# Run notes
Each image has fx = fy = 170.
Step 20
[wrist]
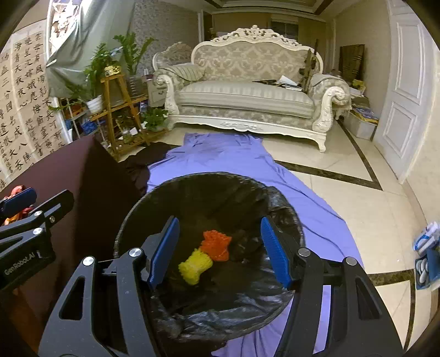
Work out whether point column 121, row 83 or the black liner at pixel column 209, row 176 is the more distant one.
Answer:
point column 121, row 83
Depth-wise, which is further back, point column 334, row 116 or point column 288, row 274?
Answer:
point column 334, row 116
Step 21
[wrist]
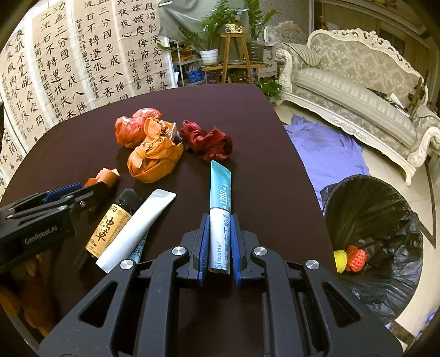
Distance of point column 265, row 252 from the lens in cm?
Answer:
approximately 7.6 centimeters
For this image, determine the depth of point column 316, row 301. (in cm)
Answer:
approximately 4.4 centimeters
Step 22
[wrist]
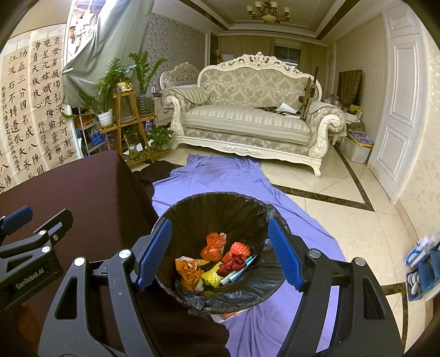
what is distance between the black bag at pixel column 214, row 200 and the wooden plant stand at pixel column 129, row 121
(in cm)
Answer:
approximately 131.5 centimeters
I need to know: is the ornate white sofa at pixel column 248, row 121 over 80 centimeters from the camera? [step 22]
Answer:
yes
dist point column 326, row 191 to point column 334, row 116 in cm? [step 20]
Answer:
approximately 174.8 centimeters
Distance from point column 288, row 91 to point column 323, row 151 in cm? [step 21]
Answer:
approximately 72.9 centimeters
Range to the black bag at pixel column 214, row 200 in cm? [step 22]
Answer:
approximately 40.0 centimeters
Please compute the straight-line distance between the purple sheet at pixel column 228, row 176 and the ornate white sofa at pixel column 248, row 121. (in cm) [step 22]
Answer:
approximately 52.7 centimeters
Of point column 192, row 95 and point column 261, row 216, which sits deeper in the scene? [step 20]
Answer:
point column 192, row 95
